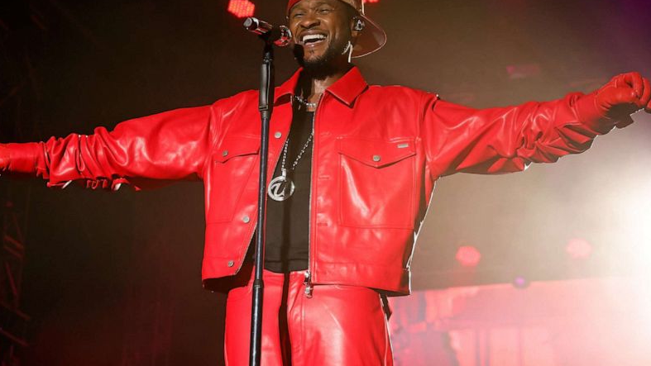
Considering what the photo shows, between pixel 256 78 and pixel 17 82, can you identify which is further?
pixel 256 78

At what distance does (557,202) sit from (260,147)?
19.9 ft

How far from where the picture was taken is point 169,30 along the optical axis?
26.6 ft

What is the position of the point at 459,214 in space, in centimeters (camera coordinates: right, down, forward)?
(126, 30, 884)

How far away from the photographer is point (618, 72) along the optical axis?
26.0 ft

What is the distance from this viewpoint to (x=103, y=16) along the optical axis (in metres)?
7.93

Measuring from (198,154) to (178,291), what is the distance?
5.31 metres

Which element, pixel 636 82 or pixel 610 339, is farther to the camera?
pixel 610 339

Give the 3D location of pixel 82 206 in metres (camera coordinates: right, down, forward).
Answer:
(-2.11, 0.21, 8.08)

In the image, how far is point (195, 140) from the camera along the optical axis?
11.9 ft

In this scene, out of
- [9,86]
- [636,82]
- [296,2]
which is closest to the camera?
[636,82]

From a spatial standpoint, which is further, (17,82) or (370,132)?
(17,82)

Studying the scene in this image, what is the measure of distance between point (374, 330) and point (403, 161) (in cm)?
63

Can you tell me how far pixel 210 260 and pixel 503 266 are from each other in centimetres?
592

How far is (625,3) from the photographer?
7579 mm

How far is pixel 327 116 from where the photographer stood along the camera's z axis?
3.45m

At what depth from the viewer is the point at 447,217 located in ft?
29.0

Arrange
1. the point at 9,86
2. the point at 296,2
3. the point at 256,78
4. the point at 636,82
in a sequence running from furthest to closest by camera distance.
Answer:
the point at 256,78, the point at 9,86, the point at 296,2, the point at 636,82

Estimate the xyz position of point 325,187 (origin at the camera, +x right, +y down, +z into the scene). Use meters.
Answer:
(0.00, 0.01, 3.26)

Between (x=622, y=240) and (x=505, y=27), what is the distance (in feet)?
7.23

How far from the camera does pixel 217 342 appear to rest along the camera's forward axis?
343 inches

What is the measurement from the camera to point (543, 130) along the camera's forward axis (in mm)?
3200

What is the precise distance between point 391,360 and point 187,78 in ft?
18.7
